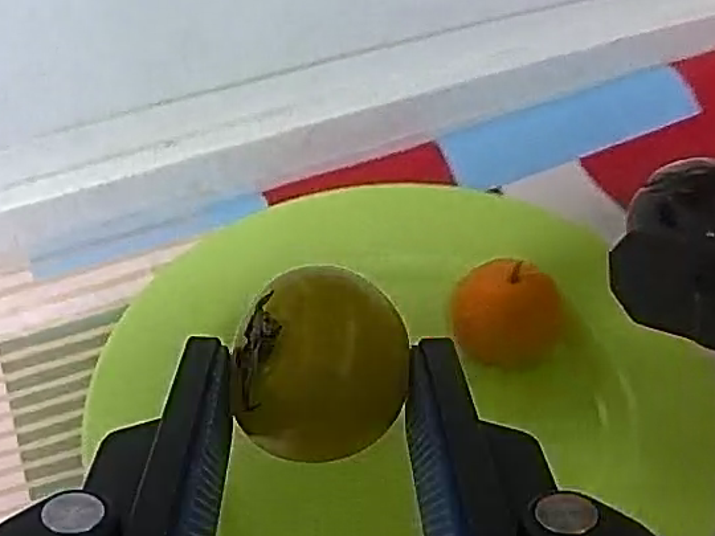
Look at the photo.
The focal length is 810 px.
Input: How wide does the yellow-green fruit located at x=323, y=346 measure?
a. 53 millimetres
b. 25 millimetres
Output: b
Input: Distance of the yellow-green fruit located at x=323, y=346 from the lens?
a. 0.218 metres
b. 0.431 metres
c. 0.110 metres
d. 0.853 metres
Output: c
